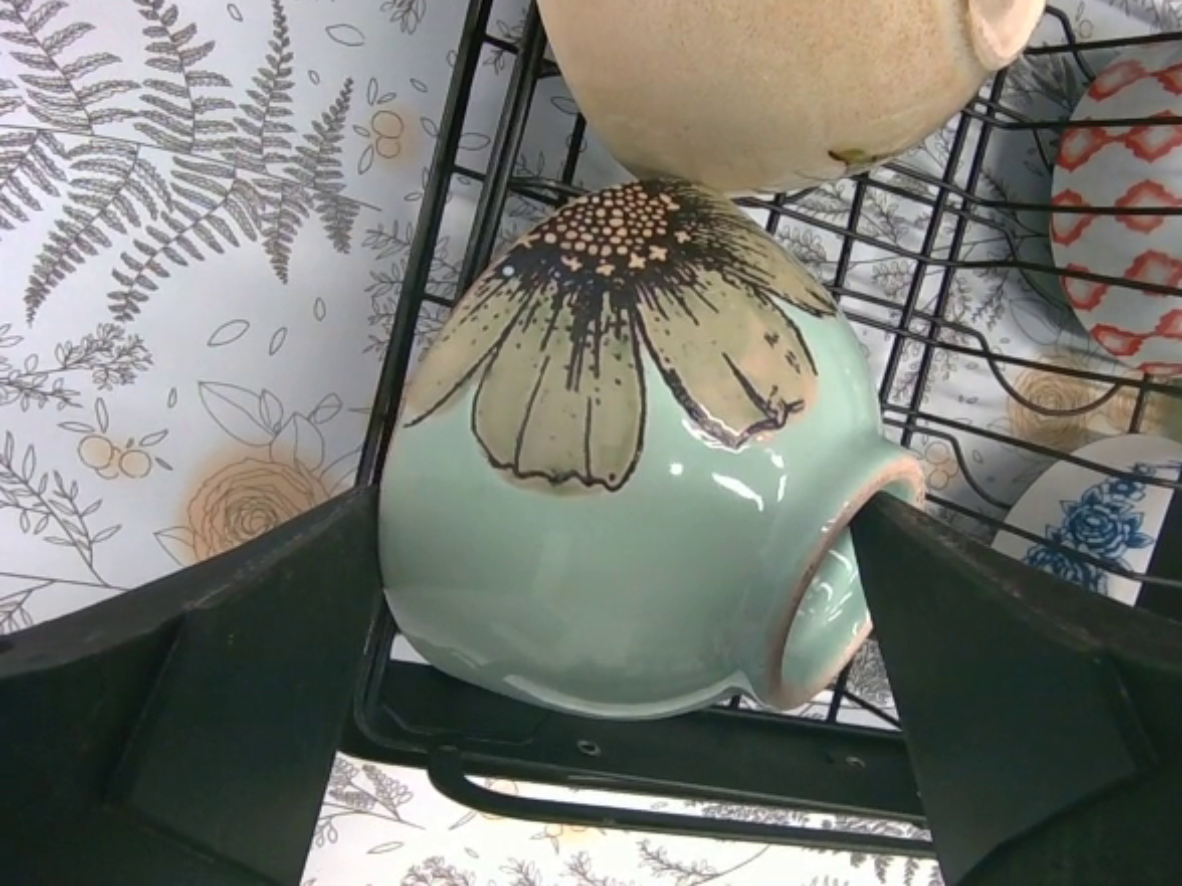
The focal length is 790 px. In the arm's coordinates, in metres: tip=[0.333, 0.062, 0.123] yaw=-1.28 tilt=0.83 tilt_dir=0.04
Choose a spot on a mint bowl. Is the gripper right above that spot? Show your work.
Mint bowl: at (604, 384)
Spot straight below the gripper: (620, 506)
Gap right in the picture ~ -0.010 m
Gap up in the picture ~ 0.024 m
Picture right, in the arm's axes = (cos(yaw), sin(yaw)) = (cos(-1.28), sin(-1.28)) = (0.287, -0.958)
Picture up, in the arm's axes = (-sin(yaw), cos(yaw)) = (0.958, 0.287)
Move = gap right * picture right + gap up * picture up = -0.010 * (0.287, -0.958) + 0.024 * (0.958, 0.287) = (0.020, 0.016) m
New position = tip + move = (0.333, 0.062) + (0.020, 0.016) = (0.353, 0.078) m
Length of the move = sqrt(0.020**2 + 0.016**2) = 0.026 m
Lined up (within 0.02 m)? 0.026 >= 0.02, so no
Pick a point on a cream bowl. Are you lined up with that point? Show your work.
Cream bowl: at (764, 43)
Spot straight below the gripper: (620, 506)
Gap right in the picture ~ 0.018 m
Gap up in the picture ~ 0.078 m
Picture right, in the arm's axes = (cos(yaw), sin(yaw)) = (cos(-1.28), sin(-1.28)) = (0.287, -0.958)
Picture up, in the arm's axes = (-sin(yaw), cos(yaw)) = (0.958, 0.287)
Move = gap right * picture right + gap up * picture up = 0.018 * (0.287, -0.958) + 0.078 * (0.958, 0.287) = (0.080, 0.005) m
New position = tip + move = (0.333, 0.062) + (0.080, 0.005) = (0.413, 0.067) m
Length of the move = sqrt(0.080**2 + 0.005**2) = 0.080 m
Lined up (within 0.02 m)? 0.080 >= 0.02, so no
